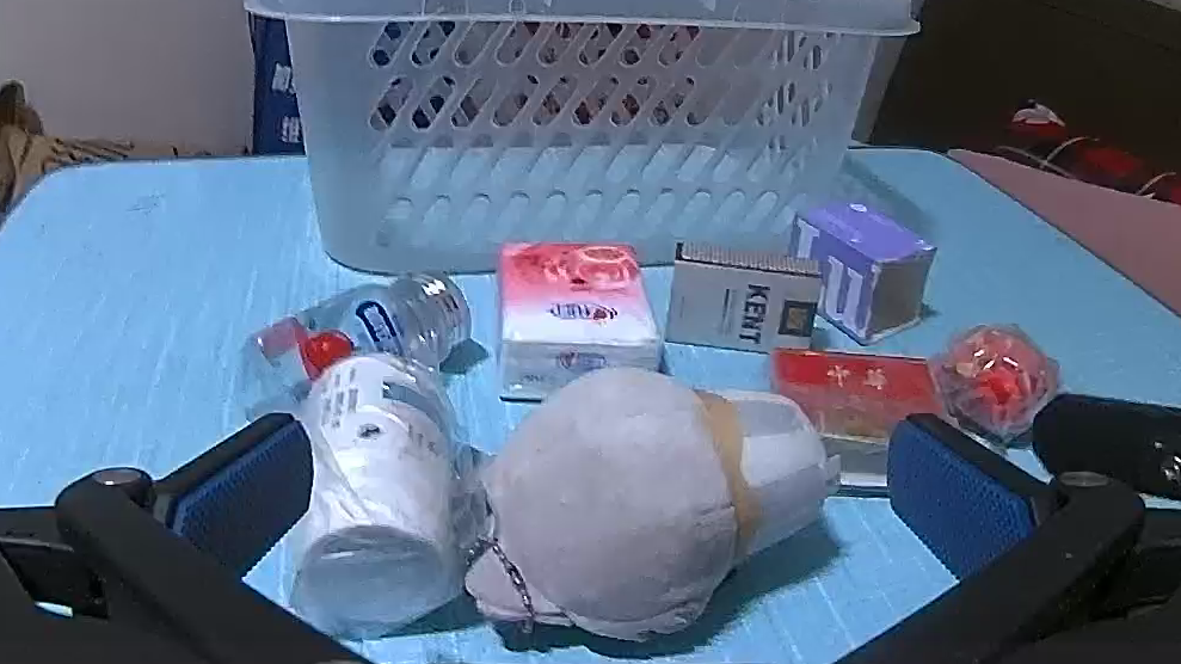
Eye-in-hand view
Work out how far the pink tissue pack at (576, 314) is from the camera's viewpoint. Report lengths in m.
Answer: 0.307 meters
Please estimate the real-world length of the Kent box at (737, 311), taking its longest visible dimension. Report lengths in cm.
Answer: 5.6 centimeters
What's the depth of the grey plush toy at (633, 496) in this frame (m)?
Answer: 0.197 meters
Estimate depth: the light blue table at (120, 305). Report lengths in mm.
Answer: 336 millimeters
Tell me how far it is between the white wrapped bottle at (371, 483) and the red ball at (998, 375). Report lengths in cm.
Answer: 21.2 centimeters
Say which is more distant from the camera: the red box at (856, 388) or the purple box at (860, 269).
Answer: The purple box
